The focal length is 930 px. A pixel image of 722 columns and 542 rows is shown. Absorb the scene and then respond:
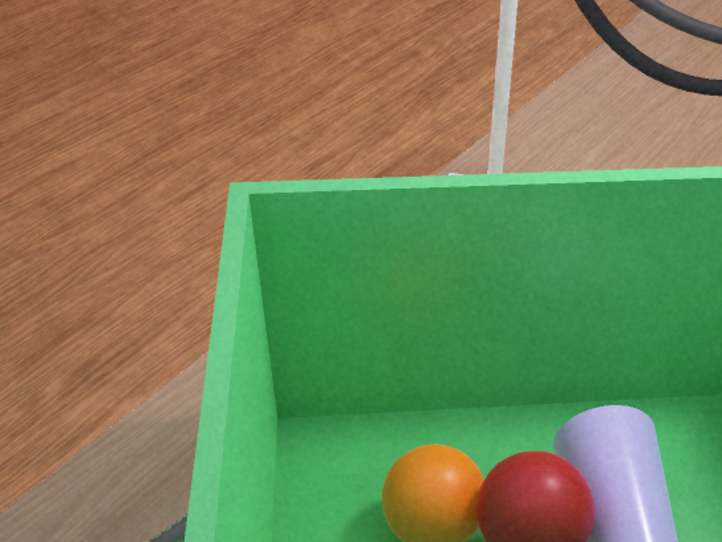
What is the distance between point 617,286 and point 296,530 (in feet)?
0.93

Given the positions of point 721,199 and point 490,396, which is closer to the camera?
point 721,199

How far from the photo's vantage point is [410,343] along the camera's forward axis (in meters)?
0.69

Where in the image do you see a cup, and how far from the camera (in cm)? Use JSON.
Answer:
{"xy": [623, 486], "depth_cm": 59.5}

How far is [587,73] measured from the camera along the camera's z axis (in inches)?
44.70

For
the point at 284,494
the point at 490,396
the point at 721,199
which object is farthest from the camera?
the point at 490,396

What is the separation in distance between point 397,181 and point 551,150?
457mm

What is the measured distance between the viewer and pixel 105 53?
2648mm

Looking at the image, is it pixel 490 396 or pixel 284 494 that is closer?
pixel 284 494

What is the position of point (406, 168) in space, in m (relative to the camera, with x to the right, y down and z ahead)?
(0.109, -0.244, 2.204)

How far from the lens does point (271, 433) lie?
680mm

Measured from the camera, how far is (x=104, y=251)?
2.00 meters

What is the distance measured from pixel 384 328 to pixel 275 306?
0.08m

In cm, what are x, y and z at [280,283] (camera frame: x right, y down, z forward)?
(-5.4, 0.9, 64.2)

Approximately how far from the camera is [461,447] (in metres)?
0.71

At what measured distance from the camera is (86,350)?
1782mm

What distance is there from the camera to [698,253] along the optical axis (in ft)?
2.09

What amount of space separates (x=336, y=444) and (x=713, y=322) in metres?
0.30
